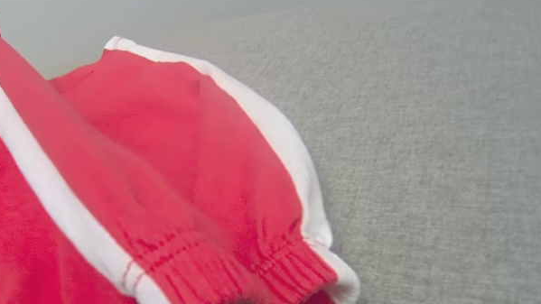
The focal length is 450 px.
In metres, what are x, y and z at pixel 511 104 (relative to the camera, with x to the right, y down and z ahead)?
(0.082, -0.015, 0.180)

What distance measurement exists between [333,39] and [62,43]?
0.596 meters

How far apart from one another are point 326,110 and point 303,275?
104 mm

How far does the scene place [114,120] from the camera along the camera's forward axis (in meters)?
0.220

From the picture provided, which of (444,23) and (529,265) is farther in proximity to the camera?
(444,23)

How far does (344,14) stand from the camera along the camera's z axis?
28.6cm

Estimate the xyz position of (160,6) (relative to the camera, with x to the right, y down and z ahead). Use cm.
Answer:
(-15.2, -19.6, 64.1)

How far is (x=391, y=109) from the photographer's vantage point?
20.0 cm

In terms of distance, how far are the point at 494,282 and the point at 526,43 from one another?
0.119m

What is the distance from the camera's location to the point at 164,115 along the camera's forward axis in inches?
8.40

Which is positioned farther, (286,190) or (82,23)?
(82,23)

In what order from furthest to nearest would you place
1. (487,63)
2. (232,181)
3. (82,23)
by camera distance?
(82,23), (487,63), (232,181)

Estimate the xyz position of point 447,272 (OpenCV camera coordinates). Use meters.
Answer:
(0.049, 0.034, 0.131)

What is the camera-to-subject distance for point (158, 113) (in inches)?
8.50

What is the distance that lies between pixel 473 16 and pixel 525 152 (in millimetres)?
104

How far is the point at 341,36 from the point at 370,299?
16.8 centimetres

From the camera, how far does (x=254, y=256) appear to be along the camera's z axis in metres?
0.132

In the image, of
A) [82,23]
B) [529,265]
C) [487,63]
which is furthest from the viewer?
[82,23]

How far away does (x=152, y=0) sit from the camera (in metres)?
0.637

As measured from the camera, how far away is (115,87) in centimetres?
24.5

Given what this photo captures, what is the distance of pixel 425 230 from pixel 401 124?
0.186ft

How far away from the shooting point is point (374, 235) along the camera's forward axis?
0.488ft
